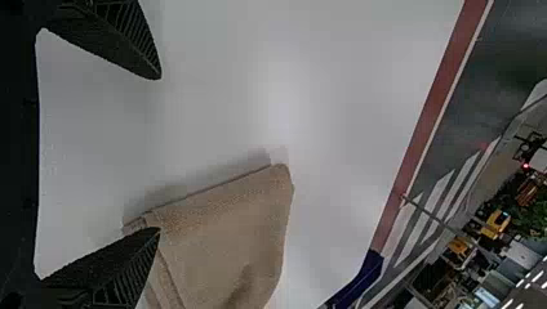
Distance between the surface at 520,171 and the surface at 159,286 please
Measure in cm. Tell me briefly. About 1053cm apart.
Distance between the surface at 127,117 and the surface at 252,209 please
Measure in cm. Tell me briefly. About 16cm apart.
Distance between the surface at 514,205 and the surface at 262,45 please
Measure in cm. Tell me briefly. About 1019cm apart.
The surface at 514,205 and the surface at 127,117: which is further from the camera? Answer in a sentence. The more distant is the surface at 514,205.
Does the surface at 262,45 or the surface at 439,242 sit farther from the camera? Answer in a sentence. The surface at 439,242 is the more distant one.
Tell me which of the surface at 520,171 and the surface at 159,286 sits nearer to the lens. Tell me briefly. Closer: the surface at 159,286
